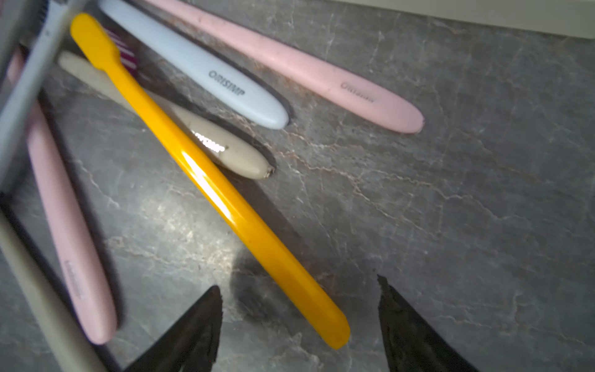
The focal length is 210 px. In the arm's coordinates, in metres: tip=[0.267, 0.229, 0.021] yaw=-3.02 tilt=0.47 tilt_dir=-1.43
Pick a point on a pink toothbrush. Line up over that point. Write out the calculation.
Pink toothbrush: at (290, 60)
Going straight down, the gripper lands at: (300, 287)
Offset right in the picture ≈ -0.006 m
Offset up in the picture ≈ 0.104 m
Picture right, in the arm's axes = (cos(yaw), sin(yaw)) = (cos(-3.02), sin(-3.02)) = (-0.993, -0.121)
Picture up, in the arm's axes = (-sin(yaw), cos(yaw)) = (0.121, -0.993)
Move = offset right * picture right + offset up * picture up = -0.006 * (-0.993, -0.121) + 0.104 * (0.121, -0.993) = (0.019, -0.103) m
Target = tip + move = (0.267, 0.229) + (0.019, -0.103) = (0.286, 0.126) m
Distance to move = sqrt(0.019^2 + (-0.103)^2) = 0.105 m
Lined up before the move (within 0.02 m)? 0.105 >= 0.02, so no
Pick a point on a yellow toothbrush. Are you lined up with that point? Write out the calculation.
Yellow toothbrush: at (205, 180)
Going straight down, the gripper lands at: (300, 287)
Offset right in the picture ≈ -0.041 m
Offset up in the picture ≈ 0.050 m
Picture right, in the arm's axes = (cos(yaw), sin(yaw)) = (cos(-3.02), sin(-3.02)) = (-0.993, -0.121)
Picture up, in the arm's axes = (-sin(yaw), cos(yaw)) = (0.121, -0.993)
Move = offset right * picture right + offset up * picture up = -0.041 * (-0.993, -0.121) + 0.050 * (0.121, -0.993) = (0.047, -0.045) m
Target = tip + move = (0.267, 0.229) + (0.047, -0.045) = (0.314, 0.184) m
Distance to move = sqrt(0.047^2 + (-0.045)^2) = 0.065 m
Lined up (within 0.02 m)? 0.065 >= 0.02, so no
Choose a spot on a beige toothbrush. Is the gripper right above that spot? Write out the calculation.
Beige toothbrush: at (225, 152)
Going straight down, the gripper lands at: (300, 287)
Offset right in the picture ≈ -0.036 m
Offset up in the picture ≈ 0.063 m
Picture right, in the arm's axes = (cos(yaw), sin(yaw)) = (cos(-3.02), sin(-3.02)) = (-0.993, -0.121)
Picture up, in the arm's axes = (-sin(yaw), cos(yaw)) = (0.121, -0.993)
Move = offset right * picture right + offset up * picture up = -0.036 * (-0.993, -0.121) + 0.063 * (0.121, -0.993) = (0.043, -0.058) m
Target = tip + move = (0.267, 0.229) + (0.043, -0.058) = (0.310, 0.171) m
Distance to move = sqrt(0.043^2 + (-0.058)^2) = 0.072 m
Lined up (within 0.02 m)? 0.072 >= 0.02, so no
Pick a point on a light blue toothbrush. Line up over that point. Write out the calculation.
Light blue toothbrush: at (205, 73)
Going straight down, the gripper lands at: (300, 287)
Offset right in the picture ≈ -0.046 m
Offset up in the picture ≈ 0.097 m
Picture right, in the arm's axes = (cos(yaw), sin(yaw)) = (cos(-3.02), sin(-3.02)) = (-0.993, -0.121)
Picture up, in the arm's axes = (-sin(yaw), cos(yaw)) = (0.121, -0.993)
Move = offset right * picture right + offset up * picture up = -0.046 * (-0.993, -0.121) + 0.097 * (0.121, -0.993) = (0.057, -0.091) m
Target = tip + move = (0.267, 0.229) + (0.057, -0.091) = (0.324, 0.138) m
Distance to move = sqrt(0.057^2 + (-0.091)^2) = 0.107 m
Lined up before the move (within 0.02 m)? 0.107 >= 0.02, so no
